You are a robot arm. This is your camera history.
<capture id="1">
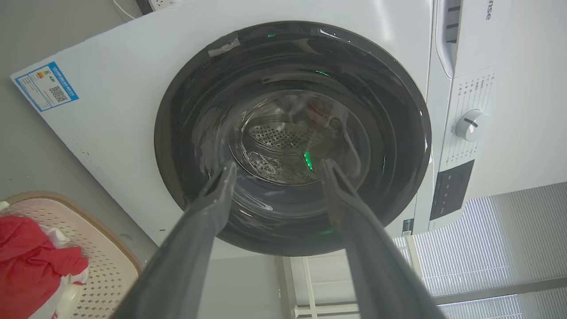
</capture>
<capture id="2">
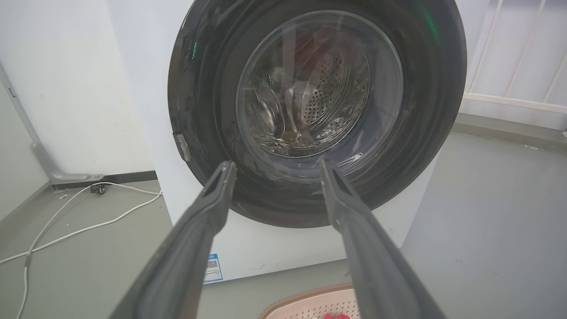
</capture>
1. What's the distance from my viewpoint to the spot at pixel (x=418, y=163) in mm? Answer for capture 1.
The camera is separated from the spot at pixel (x=418, y=163) by 387 millimeters.
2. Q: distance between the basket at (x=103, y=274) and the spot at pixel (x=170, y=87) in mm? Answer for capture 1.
Measured in 3D, the distance from the basket at (x=103, y=274) to the spot at pixel (x=170, y=87) is 411 millimeters.
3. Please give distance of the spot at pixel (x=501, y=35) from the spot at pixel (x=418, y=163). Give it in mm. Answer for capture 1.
The actual distance between the spot at pixel (x=501, y=35) and the spot at pixel (x=418, y=163) is close to 242 millimeters.
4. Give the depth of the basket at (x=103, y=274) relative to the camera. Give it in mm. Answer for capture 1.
The picture puts the basket at (x=103, y=274) at a depth of 427 millimeters.
